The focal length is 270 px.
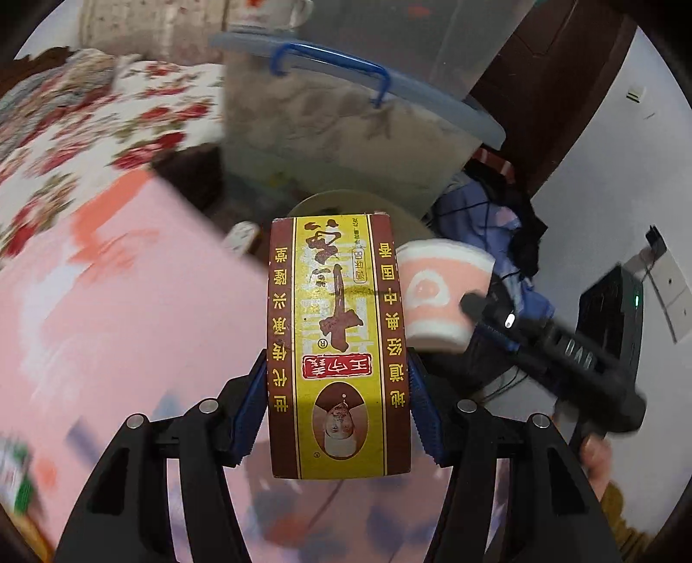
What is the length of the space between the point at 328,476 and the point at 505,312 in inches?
5.73

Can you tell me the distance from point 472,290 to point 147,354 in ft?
0.81

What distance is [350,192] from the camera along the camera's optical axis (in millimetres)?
352

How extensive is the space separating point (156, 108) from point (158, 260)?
27.63 inches

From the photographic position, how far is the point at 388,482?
0.16 metres

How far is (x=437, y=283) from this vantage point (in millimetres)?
178

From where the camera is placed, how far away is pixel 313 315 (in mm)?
108

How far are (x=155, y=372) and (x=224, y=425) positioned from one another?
0.13 m

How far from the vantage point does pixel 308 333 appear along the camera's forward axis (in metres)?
0.11

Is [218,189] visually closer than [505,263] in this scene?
Yes

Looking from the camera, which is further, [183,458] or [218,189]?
[218,189]

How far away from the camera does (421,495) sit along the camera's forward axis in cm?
15.5

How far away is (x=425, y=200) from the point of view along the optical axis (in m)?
0.40

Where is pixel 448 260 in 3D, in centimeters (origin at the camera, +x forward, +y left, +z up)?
(18.0, -7.9, 2.2)

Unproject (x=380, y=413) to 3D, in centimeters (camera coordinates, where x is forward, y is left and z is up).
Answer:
(9.5, -1.6, -4.7)

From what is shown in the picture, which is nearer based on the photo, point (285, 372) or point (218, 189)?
point (285, 372)

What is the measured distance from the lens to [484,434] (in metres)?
0.06

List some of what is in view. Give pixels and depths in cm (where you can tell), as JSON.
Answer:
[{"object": "brown-and-yellow carton", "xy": [335, 342], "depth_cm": 10.4}, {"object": "floral quilt", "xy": [87, 130]}, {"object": "pink-sheeted bed", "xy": [108, 303]}, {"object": "pink-and-white paper cup", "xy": [437, 295], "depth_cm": 17.7}]
